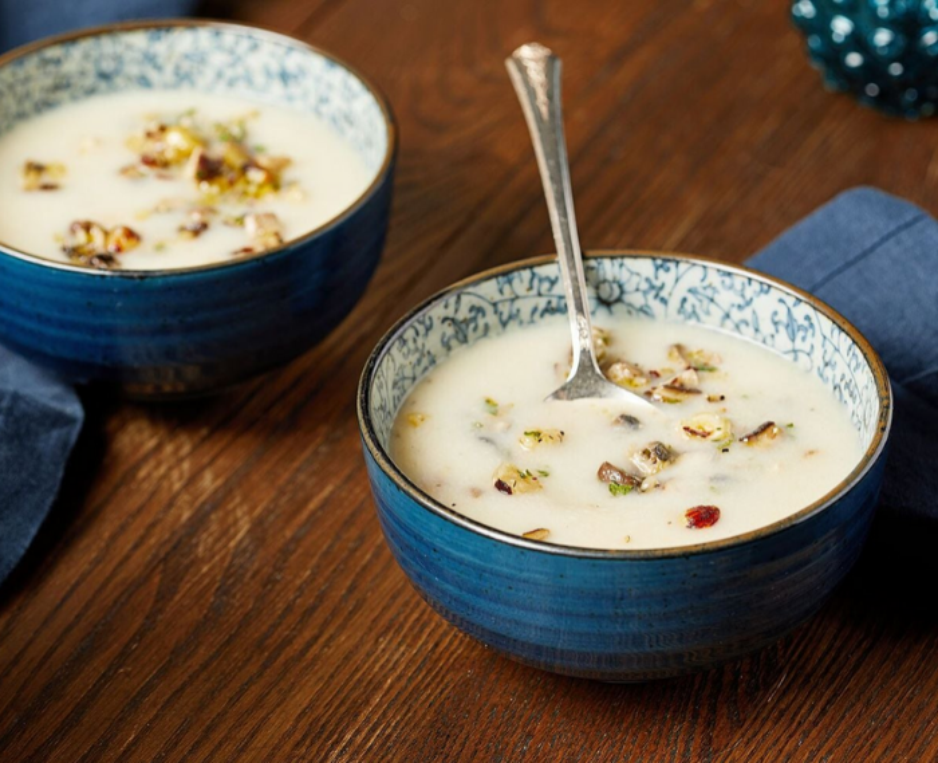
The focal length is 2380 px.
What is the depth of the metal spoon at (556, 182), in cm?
80.2
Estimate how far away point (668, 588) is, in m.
0.68
